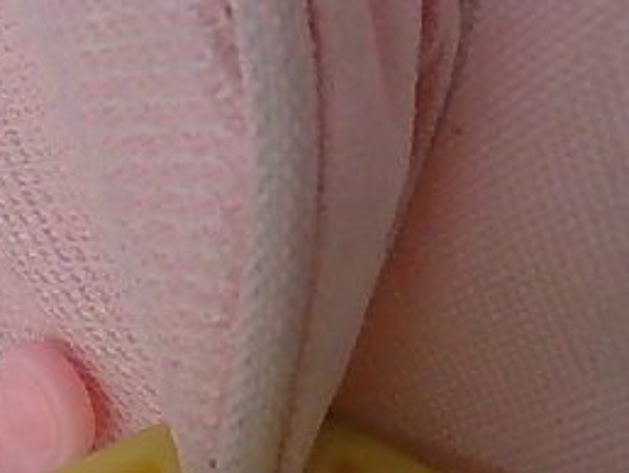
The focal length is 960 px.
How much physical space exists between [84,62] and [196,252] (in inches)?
0.69

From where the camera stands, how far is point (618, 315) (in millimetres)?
78

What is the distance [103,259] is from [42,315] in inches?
0.60

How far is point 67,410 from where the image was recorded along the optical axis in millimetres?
96

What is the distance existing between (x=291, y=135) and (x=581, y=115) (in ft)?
0.08

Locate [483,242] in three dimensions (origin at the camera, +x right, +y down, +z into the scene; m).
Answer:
(0.014, 0.000, 0.082)

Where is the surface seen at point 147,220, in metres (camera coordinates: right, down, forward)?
(-0.013, -0.001, 0.075)

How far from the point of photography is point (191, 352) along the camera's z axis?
76 millimetres

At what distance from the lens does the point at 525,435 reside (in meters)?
0.09

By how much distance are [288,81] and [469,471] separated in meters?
0.04

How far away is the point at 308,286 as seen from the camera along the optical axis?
0.235 ft

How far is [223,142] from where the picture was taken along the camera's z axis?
68mm

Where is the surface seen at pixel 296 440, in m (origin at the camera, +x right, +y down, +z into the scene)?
(-0.002, 0.016, 0.077)

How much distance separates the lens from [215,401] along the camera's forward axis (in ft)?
0.25

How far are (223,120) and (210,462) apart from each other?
0.091 ft

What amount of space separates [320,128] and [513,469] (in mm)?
38

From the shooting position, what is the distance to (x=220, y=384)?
0.07m

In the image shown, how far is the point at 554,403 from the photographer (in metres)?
0.08
